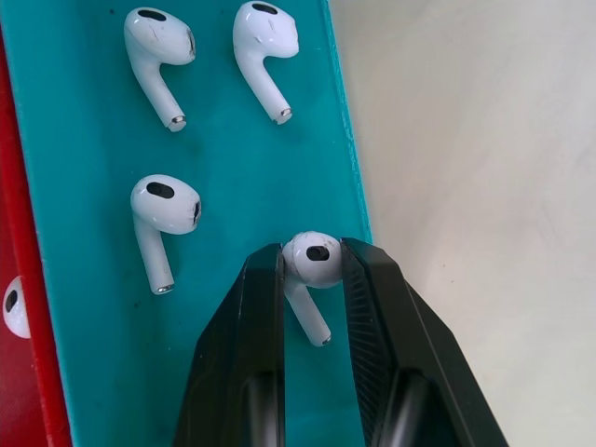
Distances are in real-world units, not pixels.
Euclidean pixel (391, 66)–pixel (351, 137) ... 2.7 centimetres
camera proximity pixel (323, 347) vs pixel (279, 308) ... pixel (279, 308)
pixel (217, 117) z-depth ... 11.7 centimetres
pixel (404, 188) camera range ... 12.1 centimetres
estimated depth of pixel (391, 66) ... 12.1 centimetres
